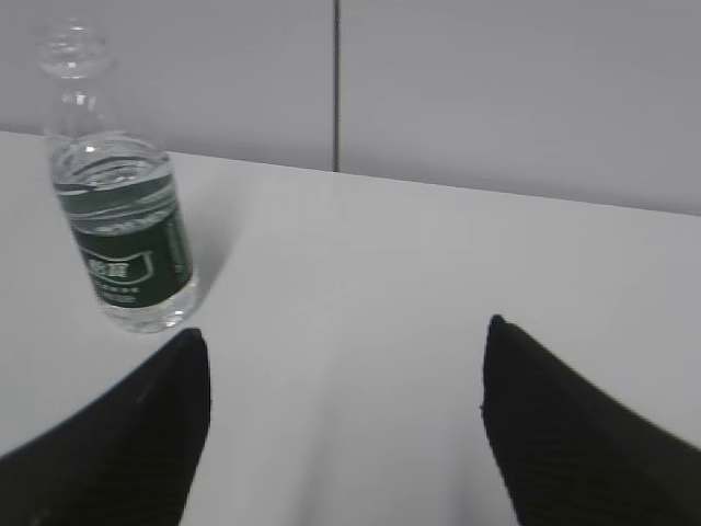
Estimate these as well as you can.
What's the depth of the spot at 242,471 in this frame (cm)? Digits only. 26.6
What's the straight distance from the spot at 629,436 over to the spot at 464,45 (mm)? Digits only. 406
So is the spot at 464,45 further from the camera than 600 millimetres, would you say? no
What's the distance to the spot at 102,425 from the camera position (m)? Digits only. 0.079
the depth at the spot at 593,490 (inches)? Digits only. 2.9
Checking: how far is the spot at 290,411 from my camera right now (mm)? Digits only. 294
